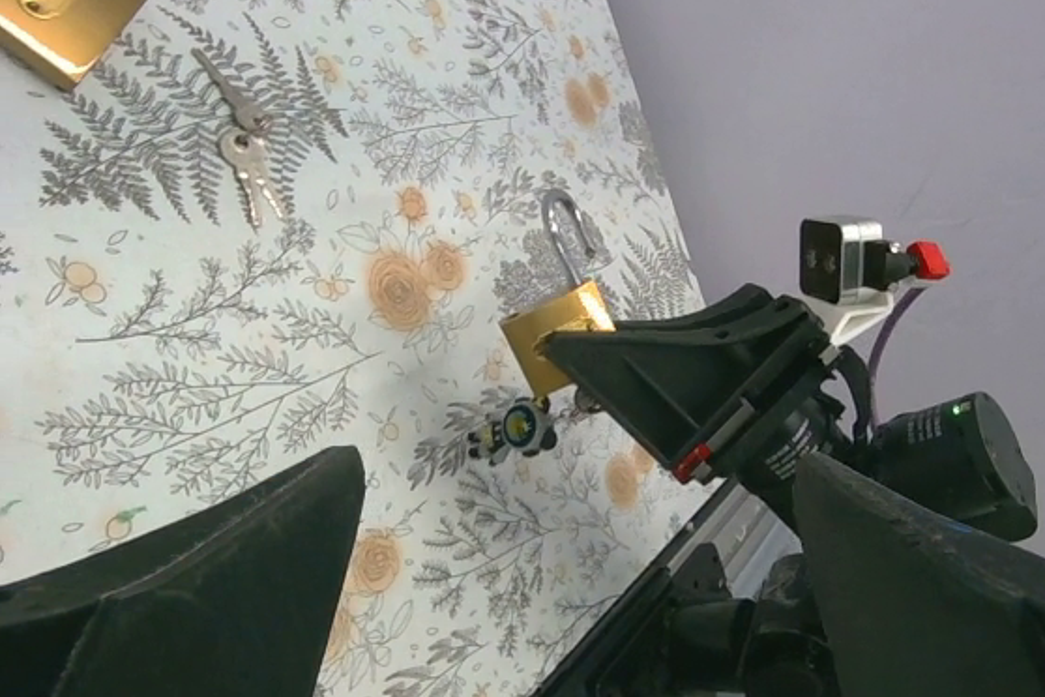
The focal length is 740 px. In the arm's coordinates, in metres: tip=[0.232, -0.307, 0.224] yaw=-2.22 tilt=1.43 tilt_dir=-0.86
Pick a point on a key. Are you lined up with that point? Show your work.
Key: pixel (517, 430)
Spot straight below the gripper: (109, 571)
Gap right in the picture ≈ 0.139 m
Gap up in the picture ≈ 0.084 m
Picture right, in the arm's axes = (cos(yaw), sin(yaw)) = (cos(-2.22), sin(-2.22)) = (-0.605, -0.797)
Picture up, in the arm's axes = (-sin(yaw), cos(yaw)) = (0.797, -0.605)
Move = gap right · picture right + gap up · picture up = 0.139 · (-0.605, -0.797) + 0.084 · (0.797, -0.605) = (-0.017, -0.162) m
Goal = tip + move = (0.232, -0.307) + (-0.017, -0.162) = (0.215, -0.469) m
Distance to move = √((-0.017)² + (-0.162)²) = 0.163 m
Lined up (within 0.02 m)? 0.163 ≥ 0.02, so no
